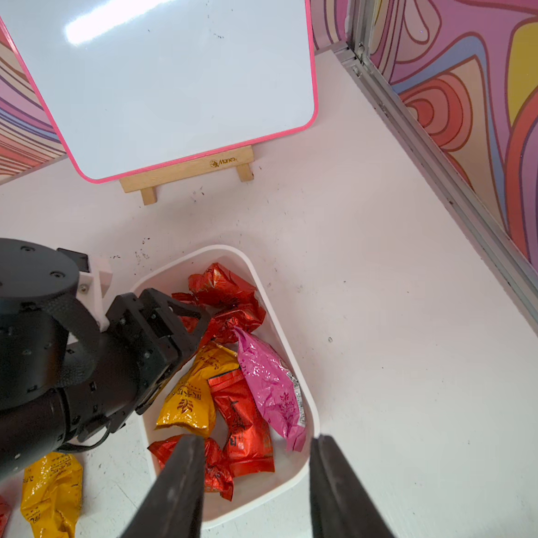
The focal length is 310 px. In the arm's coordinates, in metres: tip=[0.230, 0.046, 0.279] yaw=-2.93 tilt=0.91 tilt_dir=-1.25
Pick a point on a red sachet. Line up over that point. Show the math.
Red sachet: at (247, 452)
Going straight down, the gripper lands at: (300, 440)
Gap right in the image ≈ -0.056 m
Gap up in the image ≈ -0.012 m
Image right, in the arm's axes = (cos(yaw), sin(yaw)) = (cos(-2.93), sin(-2.93)) = (-0.978, -0.210)
Image up, in the arm's axes = (-sin(yaw), cos(yaw)) = (0.210, -0.978)
Move = gap right × image right + gap up × image up = -0.056 × (-0.978, -0.210) + (-0.012) × (0.210, -0.978) = (0.052, 0.023) m
New position = tip + move = (0.230, 0.046) + (0.052, 0.023) = (0.282, 0.069) m
Distance to move = √(0.052² + 0.023²) = 0.057 m
Lined up before moving (within 0.02 m)? 0.057 ≥ 0.02, so no
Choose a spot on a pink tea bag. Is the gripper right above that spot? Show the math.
Pink tea bag: at (272, 382)
Going straight down, the gripper lands at: (300, 440)
Gap right in the image ≈ -0.027 m
Gap up in the image ≈ 0.051 m
Image right, in the arm's axes = (cos(yaw), sin(yaw)) = (cos(-2.93), sin(-2.93)) = (-0.978, -0.210)
Image up, in the arm's axes = (-sin(yaw), cos(yaw)) = (0.210, -0.978)
Move = gap right × image right + gap up × image up = -0.027 × (-0.978, -0.210) + 0.051 × (0.210, -0.978) = (0.037, -0.044) m
New position = tip + move = (0.230, 0.046) + (0.037, -0.044) = (0.267, 0.002) m
Distance to move = √(0.037² + (-0.044)²) = 0.057 m
Lined up (within 0.02 m)? 0.057 ≥ 0.02, so no
